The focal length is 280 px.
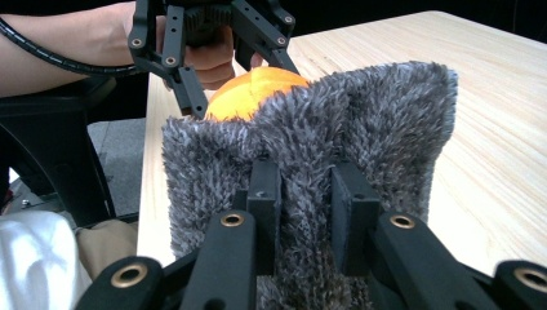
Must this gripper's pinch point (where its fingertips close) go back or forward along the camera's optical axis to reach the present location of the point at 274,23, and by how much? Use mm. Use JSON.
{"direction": "forward", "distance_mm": 85}

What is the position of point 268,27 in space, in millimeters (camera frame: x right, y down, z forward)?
(-3, -85, 187)

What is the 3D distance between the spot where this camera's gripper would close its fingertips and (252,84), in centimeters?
4.2

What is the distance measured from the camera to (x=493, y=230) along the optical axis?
8.13 inches

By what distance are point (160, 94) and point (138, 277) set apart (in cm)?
40.8

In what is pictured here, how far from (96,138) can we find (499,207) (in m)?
1.758

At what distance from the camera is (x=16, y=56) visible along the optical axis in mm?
299

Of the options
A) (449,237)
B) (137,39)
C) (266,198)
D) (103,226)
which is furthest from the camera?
(103,226)

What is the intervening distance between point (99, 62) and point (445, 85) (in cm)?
32.9

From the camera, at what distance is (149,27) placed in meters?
0.170

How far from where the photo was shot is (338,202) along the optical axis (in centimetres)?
7.9

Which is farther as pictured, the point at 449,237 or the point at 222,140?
the point at 449,237

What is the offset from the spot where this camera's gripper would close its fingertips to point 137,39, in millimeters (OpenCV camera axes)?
(-89, -74, 52)

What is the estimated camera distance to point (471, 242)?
0.661 ft

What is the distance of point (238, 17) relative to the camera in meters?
0.192

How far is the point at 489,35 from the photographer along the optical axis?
1.563ft

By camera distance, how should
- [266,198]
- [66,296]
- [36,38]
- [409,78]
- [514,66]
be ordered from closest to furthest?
[266,198], [409,78], [66,296], [36,38], [514,66]

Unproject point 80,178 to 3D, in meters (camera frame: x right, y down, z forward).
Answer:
(-0.306, 0.038, 0.442)

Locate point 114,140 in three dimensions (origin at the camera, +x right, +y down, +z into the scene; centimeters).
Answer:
(-86.4, -8.0, 151.5)

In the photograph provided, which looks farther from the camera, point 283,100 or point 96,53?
point 96,53

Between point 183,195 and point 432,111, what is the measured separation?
0.287 feet

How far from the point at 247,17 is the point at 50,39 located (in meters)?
0.231

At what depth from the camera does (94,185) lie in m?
0.459

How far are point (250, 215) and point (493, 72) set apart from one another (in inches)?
17.92

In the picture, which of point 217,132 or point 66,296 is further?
point 66,296

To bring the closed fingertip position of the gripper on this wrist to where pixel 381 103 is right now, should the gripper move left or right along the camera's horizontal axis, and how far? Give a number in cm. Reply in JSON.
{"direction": "right", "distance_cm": 2.6}

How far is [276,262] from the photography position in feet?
0.265
